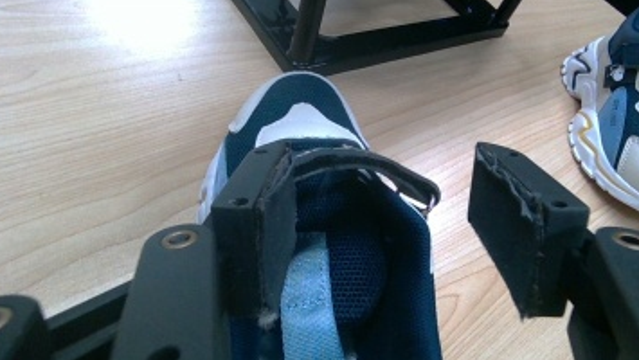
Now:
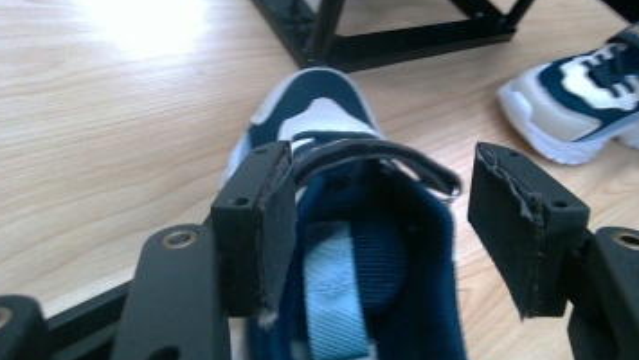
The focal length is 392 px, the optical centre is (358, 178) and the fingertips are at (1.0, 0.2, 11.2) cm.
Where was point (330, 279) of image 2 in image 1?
[305, 294]
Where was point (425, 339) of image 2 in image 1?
[403, 355]
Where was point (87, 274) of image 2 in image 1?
[61, 291]
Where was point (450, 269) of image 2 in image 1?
[429, 280]
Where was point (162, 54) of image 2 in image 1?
[142, 61]
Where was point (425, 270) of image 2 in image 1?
[402, 283]
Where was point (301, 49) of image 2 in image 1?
[284, 51]
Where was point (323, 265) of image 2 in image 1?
[299, 278]
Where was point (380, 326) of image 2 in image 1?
[358, 340]
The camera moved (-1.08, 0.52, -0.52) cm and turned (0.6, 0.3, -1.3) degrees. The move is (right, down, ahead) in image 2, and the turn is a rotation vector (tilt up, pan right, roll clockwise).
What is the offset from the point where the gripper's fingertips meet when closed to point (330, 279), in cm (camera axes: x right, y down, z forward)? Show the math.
Same point in image 1: (305, 294)
Lens distortion: small
Corrected for the turn = (305, 294) rotated by (-0.6, -0.3, 1.3) degrees = (300, 297)
Disparity in x = 300 - 330 = -30 px
Pixels from centre = 300 - 358 = -58 px
Depth = (focal length * move right - pixels from centre * move ahead) / disparity = (392 * (-1.08) - (-58) * (-0.52)) / (-30) = (-423.36 - 30.16) / (-30) = -453.52 / (-30) = 15.1 cm
Right of the camera = (x - centre x) * depth / focal length = (330 - 358) * 15.1 / 392 = -1.1 cm
Down from the camera = (y - centre y) * depth / focal length = (279 - 178) * 15.1 / 392 = 3.9 cm
From the fingertips = (right, down, depth) - fingertips = (-1.1, 3.9, 15.1) - (1.0, 0.2, 11.2) = (-2.1, 3.7, 3.9) cm
Would closing now pinch that exact spot? no
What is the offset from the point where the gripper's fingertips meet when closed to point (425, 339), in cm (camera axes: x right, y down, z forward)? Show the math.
Same point in image 1: (403, 355)
Lens distortion: small
Corrected for the turn = (403, 355) rotated by (-0.6, -0.3, 1.3) degrees = (397, 361)
Disparity in x = 397 - 425 = -28 px
Pixels from centre = 397 - 358 = 39 px
Depth = (focal length * move right - pixels from centre * move ahead) / disparity = (392 * (-1.08) - 39 * (-0.52)) / (-28) = (-423.36 - (-20.28)) / (-28) = -403.08 / (-28) = 14.4 cm
Right of the camera = (x - centre x) * depth / focal length = (425 - 358) * 14.4 / 392 = 2.5 cm
Down from the camera = (y - centre y) * depth / focal length = (339 - 178) * 14.4 / 392 = 5.9 cm
From the fingertips = (right, down, depth) - fingertips = (2.5, 5.9, 14.4) - (1.0, 0.2, 11.2) = (1.5, 5.7, 3.2) cm
Would closing now pinch that exact spot? no
